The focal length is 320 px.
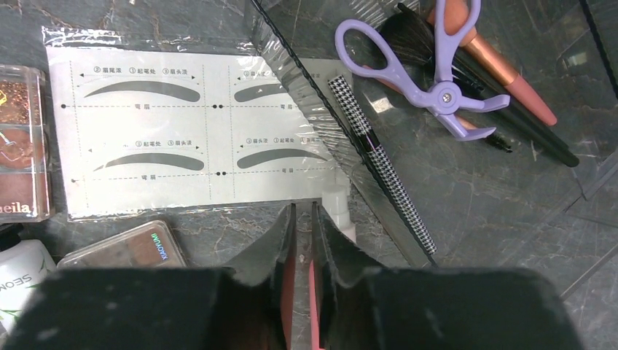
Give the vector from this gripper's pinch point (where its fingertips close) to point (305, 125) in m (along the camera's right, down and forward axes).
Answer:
(0.001, -0.046, 0.032)

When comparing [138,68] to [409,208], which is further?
[409,208]

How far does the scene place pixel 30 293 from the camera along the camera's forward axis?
0.140 meters

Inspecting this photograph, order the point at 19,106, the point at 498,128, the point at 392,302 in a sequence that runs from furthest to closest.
the point at 498,128
the point at 19,106
the point at 392,302

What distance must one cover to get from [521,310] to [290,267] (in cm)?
5.9

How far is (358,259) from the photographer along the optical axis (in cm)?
8.2

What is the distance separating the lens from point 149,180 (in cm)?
16.4

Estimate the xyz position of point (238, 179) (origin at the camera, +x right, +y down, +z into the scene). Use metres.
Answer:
(-0.038, 0.002, 0.176)

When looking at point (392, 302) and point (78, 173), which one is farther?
point (78, 173)

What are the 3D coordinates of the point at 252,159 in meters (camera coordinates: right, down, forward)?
(-0.031, -0.009, 0.176)

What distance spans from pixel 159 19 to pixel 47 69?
0.056 m

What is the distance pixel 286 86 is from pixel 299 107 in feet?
0.047

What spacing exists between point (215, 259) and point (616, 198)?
32.3cm

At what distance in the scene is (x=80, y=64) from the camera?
0.149m

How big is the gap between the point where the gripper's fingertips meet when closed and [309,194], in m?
0.040

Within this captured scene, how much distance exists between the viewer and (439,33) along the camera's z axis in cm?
17.3

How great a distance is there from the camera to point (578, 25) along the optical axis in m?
0.221

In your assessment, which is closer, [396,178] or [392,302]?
[392,302]

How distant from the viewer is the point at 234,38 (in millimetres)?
165

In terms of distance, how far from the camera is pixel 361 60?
18.4 centimetres

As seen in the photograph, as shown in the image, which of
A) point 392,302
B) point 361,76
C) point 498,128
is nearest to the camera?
point 392,302

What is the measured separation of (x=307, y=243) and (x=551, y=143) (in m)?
0.181

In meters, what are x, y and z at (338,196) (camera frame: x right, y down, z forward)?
(0.019, 0.012, 0.190)

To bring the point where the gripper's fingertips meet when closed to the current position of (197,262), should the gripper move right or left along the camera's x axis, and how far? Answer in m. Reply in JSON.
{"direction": "left", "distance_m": 0.060}

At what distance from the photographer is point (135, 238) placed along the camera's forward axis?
161 mm

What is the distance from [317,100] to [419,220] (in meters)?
0.110

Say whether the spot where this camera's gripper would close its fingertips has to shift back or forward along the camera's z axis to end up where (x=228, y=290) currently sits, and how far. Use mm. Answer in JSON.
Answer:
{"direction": "back", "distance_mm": 115}
